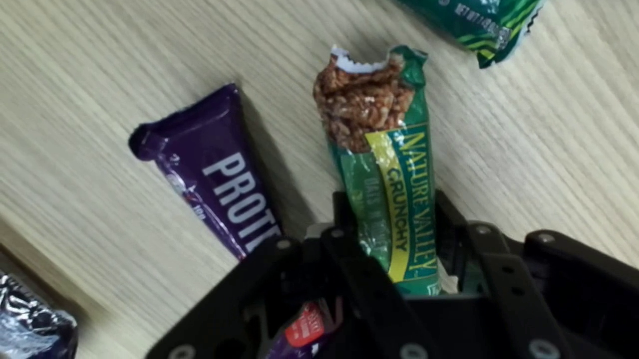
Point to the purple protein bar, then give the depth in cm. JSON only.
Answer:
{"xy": [219, 170], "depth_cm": 14.6}

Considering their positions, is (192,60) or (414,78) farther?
(192,60)

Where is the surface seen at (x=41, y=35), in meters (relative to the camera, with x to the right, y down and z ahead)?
(-0.124, -0.062, 0.161)

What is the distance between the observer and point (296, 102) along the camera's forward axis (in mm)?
162

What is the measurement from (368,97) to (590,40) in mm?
98

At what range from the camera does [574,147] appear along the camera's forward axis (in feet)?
0.524

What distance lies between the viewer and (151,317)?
0.200 metres

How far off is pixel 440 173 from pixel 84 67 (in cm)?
16.7

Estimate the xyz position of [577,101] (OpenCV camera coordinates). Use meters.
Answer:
(0.108, -0.031, 0.154)

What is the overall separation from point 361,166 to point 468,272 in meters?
0.052

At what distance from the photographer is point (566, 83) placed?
0.501 ft

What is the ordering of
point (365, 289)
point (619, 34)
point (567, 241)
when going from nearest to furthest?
point (365, 289)
point (567, 241)
point (619, 34)

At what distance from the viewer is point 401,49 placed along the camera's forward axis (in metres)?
0.131

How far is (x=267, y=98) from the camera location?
0.162m

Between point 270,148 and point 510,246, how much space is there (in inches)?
4.16

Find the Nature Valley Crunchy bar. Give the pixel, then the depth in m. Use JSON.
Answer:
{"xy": [384, 174], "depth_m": 0.138}

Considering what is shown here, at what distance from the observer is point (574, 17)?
0.477 feet

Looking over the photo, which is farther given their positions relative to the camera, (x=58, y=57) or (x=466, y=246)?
(x=58, y=57)

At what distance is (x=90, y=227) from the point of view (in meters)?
0.186
